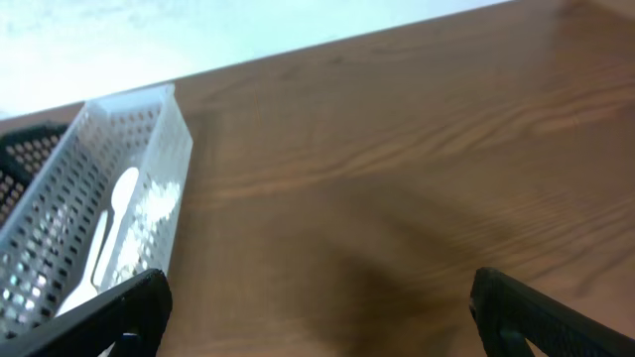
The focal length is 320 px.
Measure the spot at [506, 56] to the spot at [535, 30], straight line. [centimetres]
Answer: Approx. 9.6 cm.
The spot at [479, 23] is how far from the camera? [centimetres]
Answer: Approx. 56.7 cm.
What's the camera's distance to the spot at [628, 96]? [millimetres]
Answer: Approx. 386 mm.
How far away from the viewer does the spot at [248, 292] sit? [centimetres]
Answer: Approx. 30.2 cm.
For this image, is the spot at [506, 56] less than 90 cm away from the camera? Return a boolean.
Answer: True
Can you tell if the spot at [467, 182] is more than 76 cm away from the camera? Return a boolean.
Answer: False
